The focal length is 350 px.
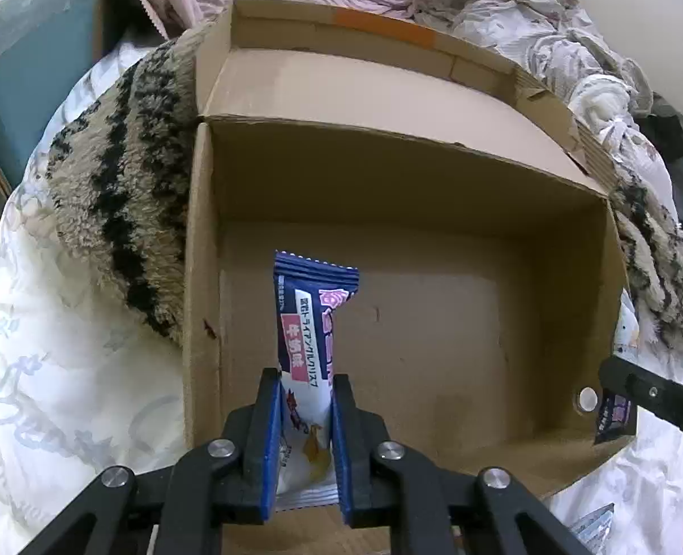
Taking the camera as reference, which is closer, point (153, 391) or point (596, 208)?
point (153, 391)

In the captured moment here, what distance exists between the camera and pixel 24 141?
0.263 meters

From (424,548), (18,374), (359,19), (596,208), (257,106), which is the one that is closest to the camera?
(424,548)

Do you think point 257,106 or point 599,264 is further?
point 599,264

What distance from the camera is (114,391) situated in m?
0.188

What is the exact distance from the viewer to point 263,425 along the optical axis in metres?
0.085

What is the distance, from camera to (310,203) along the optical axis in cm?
21.5

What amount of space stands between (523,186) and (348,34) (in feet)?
0.649

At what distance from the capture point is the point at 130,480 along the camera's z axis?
0.057 m

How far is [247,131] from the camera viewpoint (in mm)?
141

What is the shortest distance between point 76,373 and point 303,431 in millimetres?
192

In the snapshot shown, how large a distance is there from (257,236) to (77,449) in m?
0.193

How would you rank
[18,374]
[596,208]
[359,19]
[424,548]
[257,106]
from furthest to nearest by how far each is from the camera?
1. [359,19]
2. [596,208]
3. [18,374]
4. [257,106]
5. [424,548]

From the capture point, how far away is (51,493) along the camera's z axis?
0.422 ft

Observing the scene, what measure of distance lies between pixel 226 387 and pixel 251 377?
1.7cm

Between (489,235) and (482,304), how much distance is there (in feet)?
0.202

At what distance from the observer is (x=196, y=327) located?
0.119 m

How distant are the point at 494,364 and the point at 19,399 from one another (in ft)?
1.194

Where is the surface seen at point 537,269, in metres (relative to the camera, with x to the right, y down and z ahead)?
(0.183, -0.010, 0.287)

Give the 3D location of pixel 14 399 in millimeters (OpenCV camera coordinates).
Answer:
(-230, 85, 154)

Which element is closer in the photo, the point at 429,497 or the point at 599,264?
the point at 429,497

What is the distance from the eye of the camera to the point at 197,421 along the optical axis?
0.108 meters

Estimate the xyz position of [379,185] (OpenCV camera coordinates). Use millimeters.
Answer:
(23, -53, 198)
